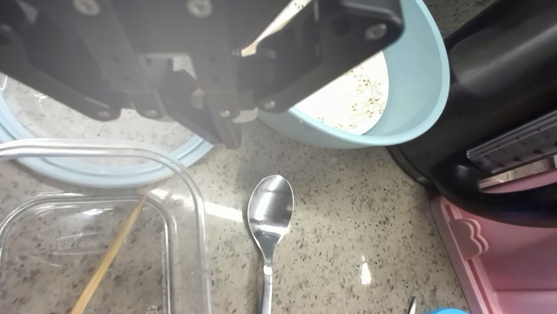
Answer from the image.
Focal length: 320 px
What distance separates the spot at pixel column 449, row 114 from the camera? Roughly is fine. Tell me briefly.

Roughly 30 cm from the viewpoint.

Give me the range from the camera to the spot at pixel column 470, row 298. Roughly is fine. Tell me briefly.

Estimated at 32 cm.

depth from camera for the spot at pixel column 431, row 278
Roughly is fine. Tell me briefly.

Estimated at 32 cm.

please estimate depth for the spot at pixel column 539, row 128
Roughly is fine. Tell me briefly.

About 24 cm.

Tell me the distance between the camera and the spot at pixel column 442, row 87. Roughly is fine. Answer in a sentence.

It's about 27 cm away.

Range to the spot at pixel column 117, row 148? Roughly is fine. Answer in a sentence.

It's 18 cm away.

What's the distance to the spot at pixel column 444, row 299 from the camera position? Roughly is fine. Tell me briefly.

31 cm, roughly.

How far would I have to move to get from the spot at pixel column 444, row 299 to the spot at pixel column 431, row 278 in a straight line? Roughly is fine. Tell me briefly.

Around 2 cm, point to point.

